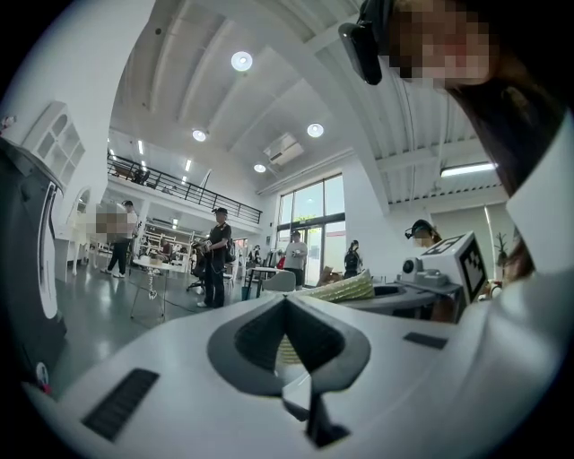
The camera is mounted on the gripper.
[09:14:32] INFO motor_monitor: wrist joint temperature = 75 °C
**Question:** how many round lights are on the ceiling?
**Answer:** there are four round lights on the ceiling.

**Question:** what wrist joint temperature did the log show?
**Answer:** the log showed a wrist joint temperature of 75 °C.

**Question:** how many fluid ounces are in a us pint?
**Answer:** there are 16 us fluid ounces in a us pint.

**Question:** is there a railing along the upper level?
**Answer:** yes, there is.

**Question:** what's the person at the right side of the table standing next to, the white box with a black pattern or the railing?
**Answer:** they're next to the white box with the black pattern.

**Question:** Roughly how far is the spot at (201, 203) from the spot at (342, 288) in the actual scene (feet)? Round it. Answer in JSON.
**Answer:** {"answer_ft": 21}

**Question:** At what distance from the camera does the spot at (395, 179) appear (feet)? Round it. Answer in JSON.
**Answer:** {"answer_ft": 7}

